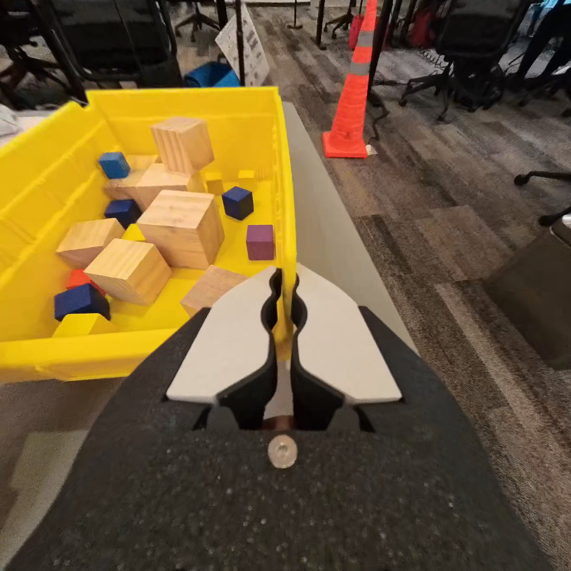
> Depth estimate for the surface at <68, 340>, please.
roughly 134mm
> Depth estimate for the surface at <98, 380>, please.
roughly 193mm
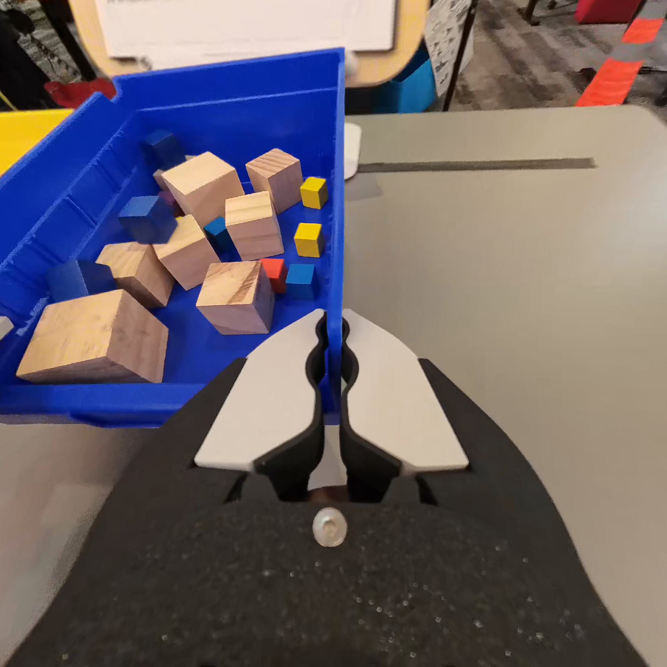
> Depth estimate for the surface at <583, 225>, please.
roughly 310mm
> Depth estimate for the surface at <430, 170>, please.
roughly 384mm
